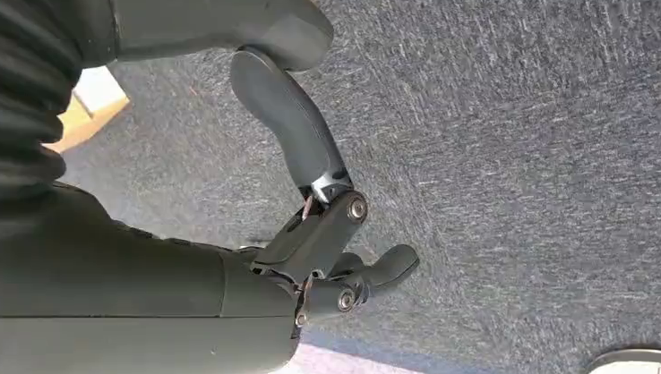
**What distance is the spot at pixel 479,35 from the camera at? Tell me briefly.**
Measured from the camera, the spot at pixel 479,35 is 23.7 inches away.

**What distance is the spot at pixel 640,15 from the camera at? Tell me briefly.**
Measured from the camera, the spot at pixel 640,15 is 19.4 inches away.

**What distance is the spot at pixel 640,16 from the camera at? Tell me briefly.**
Measured from the camera, the spot at pixel 640,16 is 19.4 inches away.

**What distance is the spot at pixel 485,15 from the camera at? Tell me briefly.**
Measured from the camera, the spot at pixel 485,15 is 22.9 inches away.

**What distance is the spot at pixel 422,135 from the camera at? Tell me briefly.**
Measured from the camera, the spot at pixel 422,135 is 30.4 inches away.

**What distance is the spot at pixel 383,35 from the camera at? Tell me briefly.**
Measured from the camera, the spot at pixel 383,35 is 26.6 inches away.

